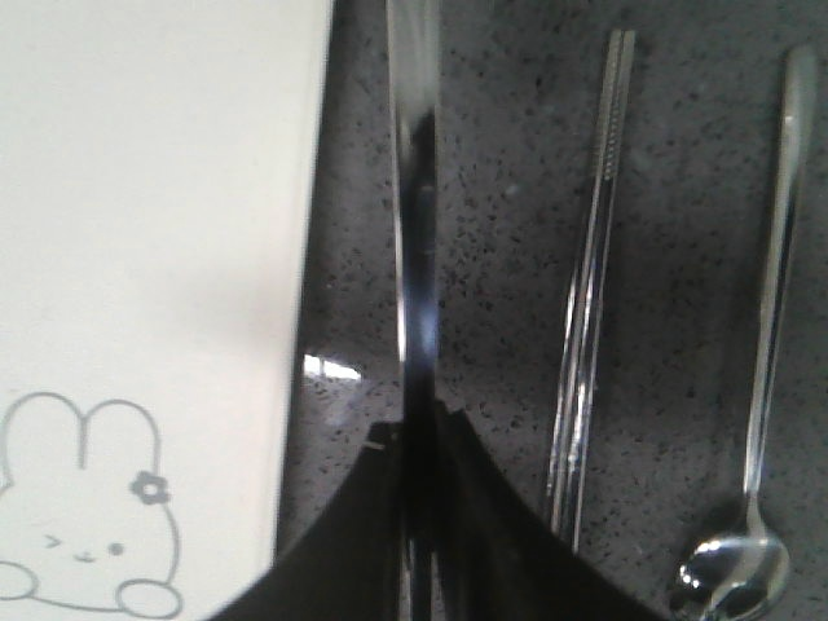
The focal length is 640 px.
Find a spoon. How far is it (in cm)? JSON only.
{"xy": [731, 578], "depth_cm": 20.9}
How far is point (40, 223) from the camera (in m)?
0.18
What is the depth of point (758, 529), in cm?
20.7
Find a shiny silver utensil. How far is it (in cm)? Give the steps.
Location: (582, 329)
Edges: (569, 287), (602, 291)
Size in the image = √((602 − 569)² + (291 − 287)²) = 33 px
True size ≈ 1.0 cm
Distance from the camera = focal length × true size ÷ size in the image = 640 × 1.0 ÷ 33 = 19.4 cm
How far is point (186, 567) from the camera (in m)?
0.20
